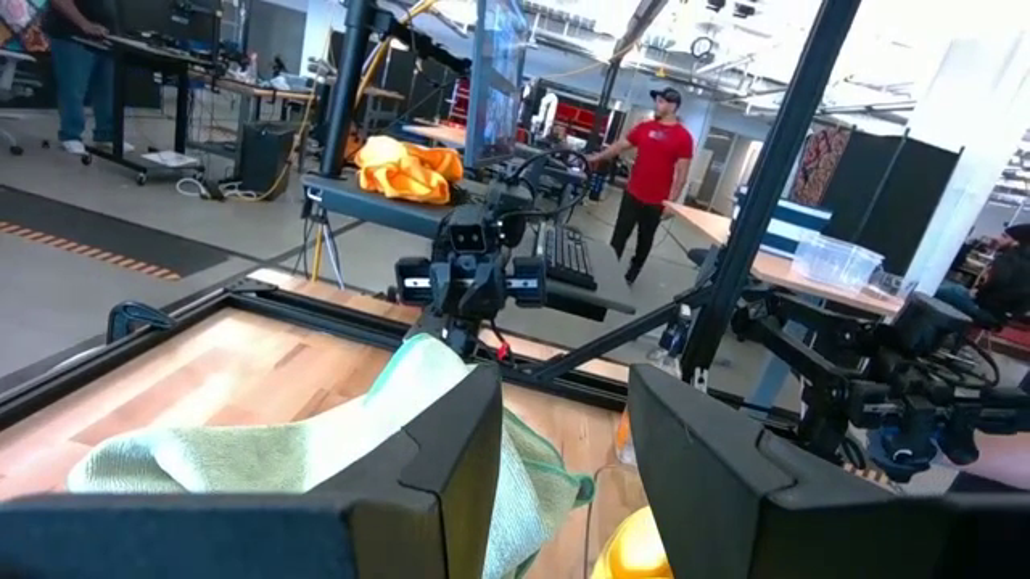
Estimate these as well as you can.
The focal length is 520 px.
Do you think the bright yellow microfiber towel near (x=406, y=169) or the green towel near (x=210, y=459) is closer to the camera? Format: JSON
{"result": "green towel"}

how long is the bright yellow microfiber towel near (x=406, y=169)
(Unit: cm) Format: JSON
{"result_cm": 23.7}

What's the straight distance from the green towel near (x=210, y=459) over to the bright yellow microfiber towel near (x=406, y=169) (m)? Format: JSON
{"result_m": 0.926}

